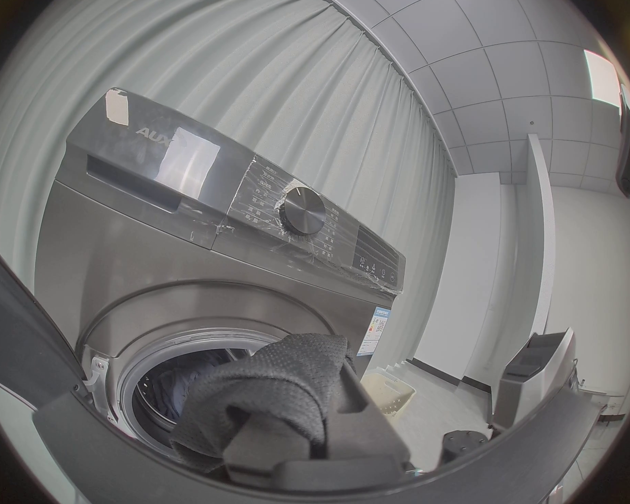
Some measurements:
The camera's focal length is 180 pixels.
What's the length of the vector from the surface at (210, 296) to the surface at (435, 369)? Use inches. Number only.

105.0

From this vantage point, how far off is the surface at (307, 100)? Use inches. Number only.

29.3

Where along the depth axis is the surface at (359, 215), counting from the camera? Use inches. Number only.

40.5

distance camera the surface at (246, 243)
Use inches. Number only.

7.2

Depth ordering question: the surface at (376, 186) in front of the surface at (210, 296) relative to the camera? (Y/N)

N.

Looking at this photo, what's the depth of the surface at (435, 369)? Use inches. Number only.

67.6

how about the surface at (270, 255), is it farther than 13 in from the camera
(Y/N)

N.

